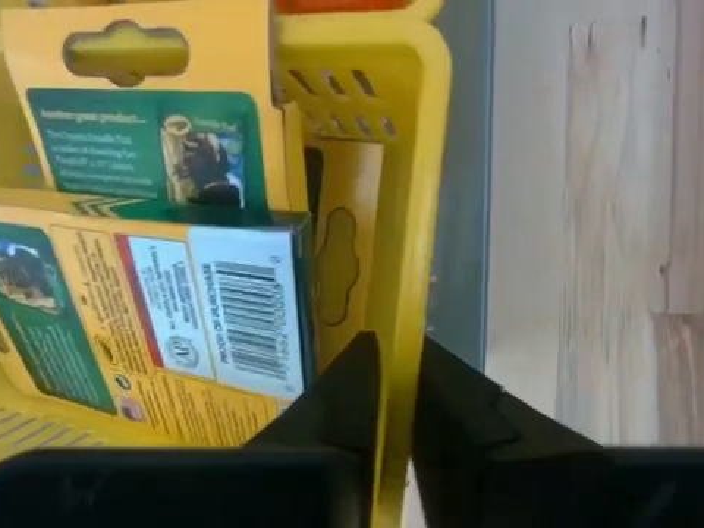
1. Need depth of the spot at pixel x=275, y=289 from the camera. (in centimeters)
10.9 centimeters from the camera.
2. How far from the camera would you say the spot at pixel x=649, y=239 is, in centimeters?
Roughly 26.2 centimeters from the viewpoint.
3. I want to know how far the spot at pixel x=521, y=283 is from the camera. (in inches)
Maybe 11.1 inches.
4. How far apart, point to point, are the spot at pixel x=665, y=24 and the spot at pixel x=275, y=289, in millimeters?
That's roughly 273 millimeters.
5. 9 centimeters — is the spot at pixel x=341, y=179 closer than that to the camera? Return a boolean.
False
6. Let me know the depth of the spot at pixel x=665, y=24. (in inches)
About 10.1 inches from the camera.
